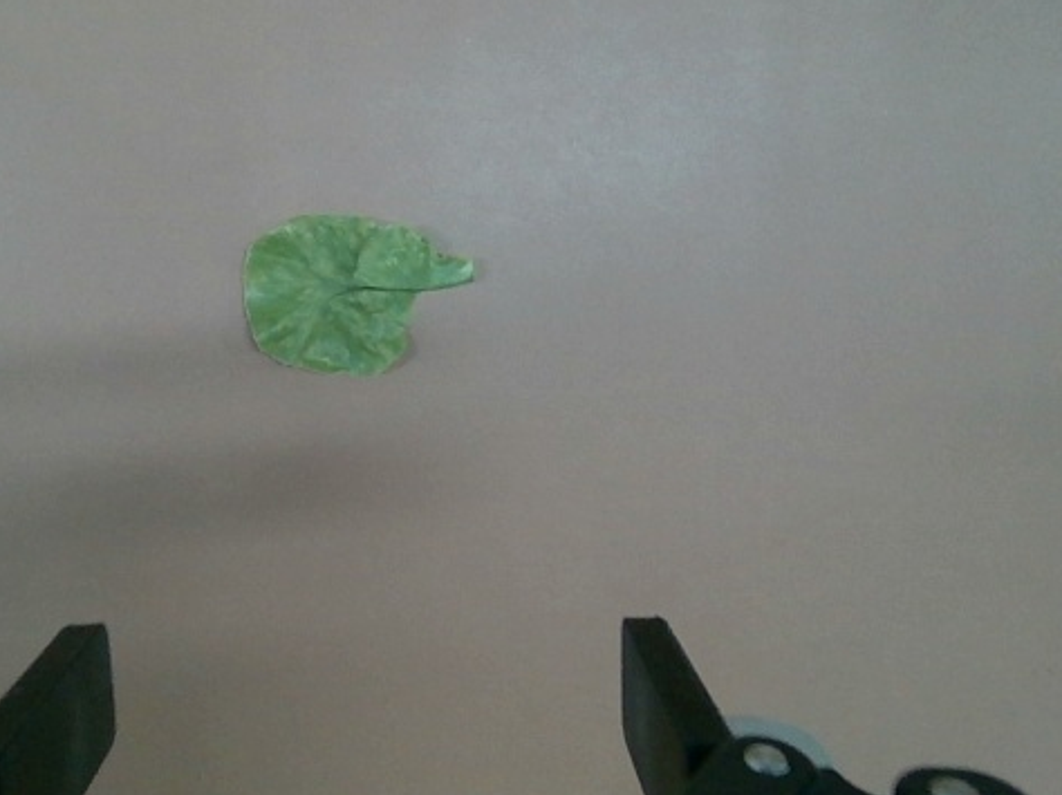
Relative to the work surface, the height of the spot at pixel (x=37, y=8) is zero centimetres.
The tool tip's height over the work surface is forty-one centimetres.
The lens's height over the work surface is fifty-six centimetres.
